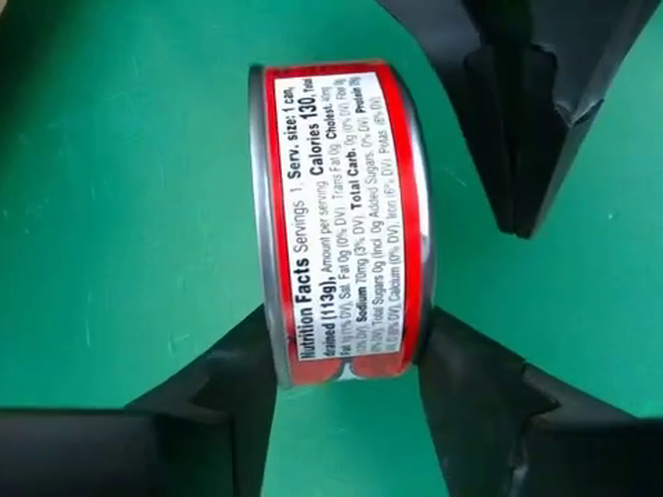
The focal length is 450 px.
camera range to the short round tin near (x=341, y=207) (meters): 0.085
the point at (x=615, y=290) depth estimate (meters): 0.146
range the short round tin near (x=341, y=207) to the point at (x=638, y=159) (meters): 0.123
